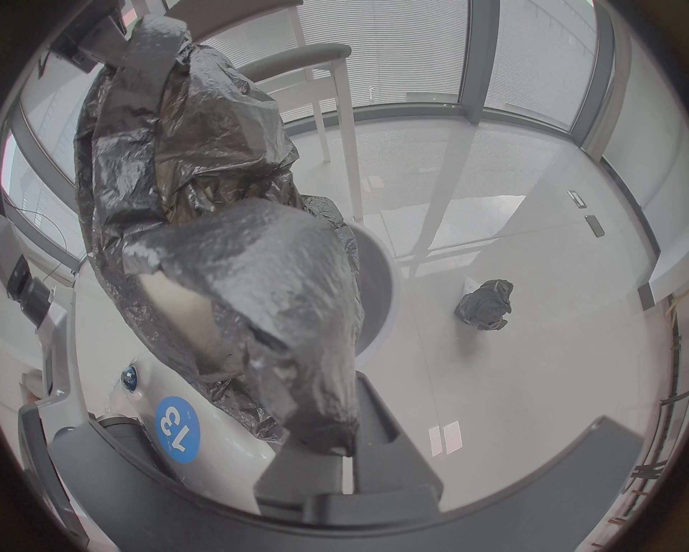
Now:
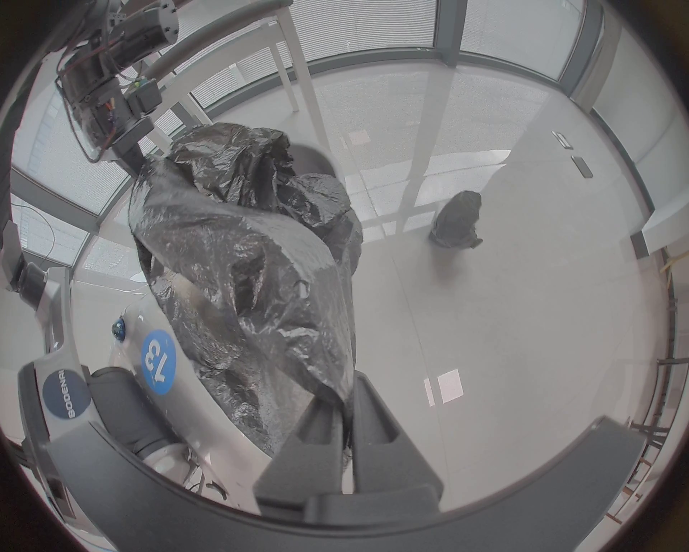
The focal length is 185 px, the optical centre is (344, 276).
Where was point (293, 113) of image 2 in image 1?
[324, 162]
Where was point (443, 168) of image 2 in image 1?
[469, 238]
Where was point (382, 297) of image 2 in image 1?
[405, 371]
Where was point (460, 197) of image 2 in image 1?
[494, 285]
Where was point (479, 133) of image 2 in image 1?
[503, 199]
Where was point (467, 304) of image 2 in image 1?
[484, 379]
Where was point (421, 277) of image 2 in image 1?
[444, 353]
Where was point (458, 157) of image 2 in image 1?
[483, 227]
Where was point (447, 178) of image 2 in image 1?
[473, 250]
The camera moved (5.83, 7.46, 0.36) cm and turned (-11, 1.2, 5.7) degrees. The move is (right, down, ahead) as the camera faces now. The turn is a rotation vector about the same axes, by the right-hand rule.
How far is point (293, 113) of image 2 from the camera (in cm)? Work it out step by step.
In image 1: (324, 162)
Lens distortion: too large to triangulate
Depth by eye ≈ 60.1 cm
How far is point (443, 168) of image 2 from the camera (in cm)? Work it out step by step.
In image 1: (469, 238)
Lens distortion: too large to triangulate
Depth by eye ≈ 45.4 cm
